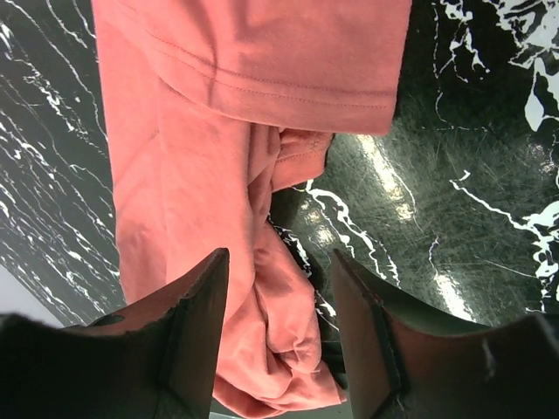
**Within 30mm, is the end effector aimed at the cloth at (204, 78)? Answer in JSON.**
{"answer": false}

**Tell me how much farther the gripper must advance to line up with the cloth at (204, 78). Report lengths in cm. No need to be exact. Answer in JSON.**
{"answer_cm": 8}

